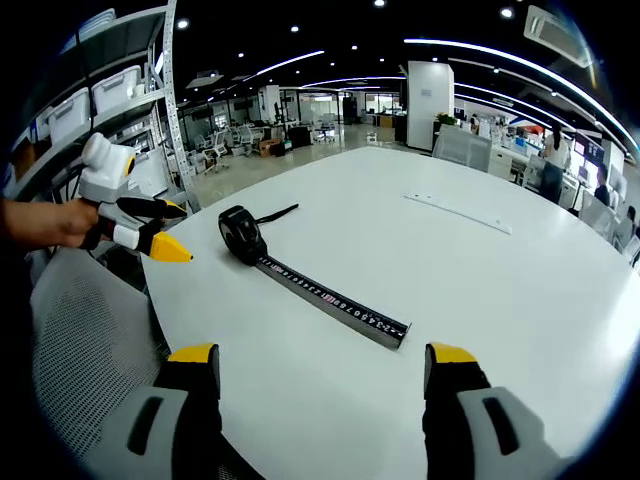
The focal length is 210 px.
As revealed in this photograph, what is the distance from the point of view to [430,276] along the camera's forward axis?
0.950 ft

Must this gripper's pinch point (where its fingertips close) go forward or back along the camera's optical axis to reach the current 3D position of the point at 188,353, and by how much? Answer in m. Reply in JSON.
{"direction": "back", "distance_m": 0.041}

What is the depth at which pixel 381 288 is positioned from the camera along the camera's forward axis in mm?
281

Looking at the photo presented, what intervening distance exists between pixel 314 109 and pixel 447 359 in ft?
21.573

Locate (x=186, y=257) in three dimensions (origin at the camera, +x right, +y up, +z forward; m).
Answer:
(-0.149, -0.011, 0.196)

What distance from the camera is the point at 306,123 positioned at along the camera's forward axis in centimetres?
512.2

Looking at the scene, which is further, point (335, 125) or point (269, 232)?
point (335, 125)

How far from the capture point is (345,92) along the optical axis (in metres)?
5.128

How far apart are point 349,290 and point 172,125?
1.020m

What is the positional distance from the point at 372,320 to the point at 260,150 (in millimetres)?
4781

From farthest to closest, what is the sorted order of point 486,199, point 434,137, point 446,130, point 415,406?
point 434,137, point 446,130, point 486,199, point 415,406

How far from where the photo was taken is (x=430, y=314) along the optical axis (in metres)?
0.237

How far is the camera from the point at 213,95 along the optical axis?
434.9 cm

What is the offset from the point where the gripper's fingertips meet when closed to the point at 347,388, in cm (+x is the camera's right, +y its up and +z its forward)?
(2.0, -7.8, 5.1)

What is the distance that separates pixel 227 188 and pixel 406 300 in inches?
129.49

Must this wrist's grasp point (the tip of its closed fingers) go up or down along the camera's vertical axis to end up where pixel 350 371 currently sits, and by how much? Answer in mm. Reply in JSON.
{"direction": "down", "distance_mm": 66}

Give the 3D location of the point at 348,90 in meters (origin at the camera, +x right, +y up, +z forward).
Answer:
(0.759, 4.805, 5.183)

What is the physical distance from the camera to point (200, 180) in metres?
3.533

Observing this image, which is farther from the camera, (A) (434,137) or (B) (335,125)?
(B) (335,125)

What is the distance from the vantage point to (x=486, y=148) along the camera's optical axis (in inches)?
43.48

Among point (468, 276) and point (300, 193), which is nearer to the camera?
point (468, 276)

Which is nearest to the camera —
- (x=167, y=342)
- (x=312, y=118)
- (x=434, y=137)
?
(x=167, y=342)

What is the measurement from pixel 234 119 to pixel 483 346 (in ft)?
21.742

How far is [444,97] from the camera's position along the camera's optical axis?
11.608 ft

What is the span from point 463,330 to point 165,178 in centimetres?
135.2

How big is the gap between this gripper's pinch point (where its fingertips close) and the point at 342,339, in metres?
0.108

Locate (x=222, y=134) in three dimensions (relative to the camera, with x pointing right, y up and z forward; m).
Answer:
(-2.491, 2.781, 4.271)
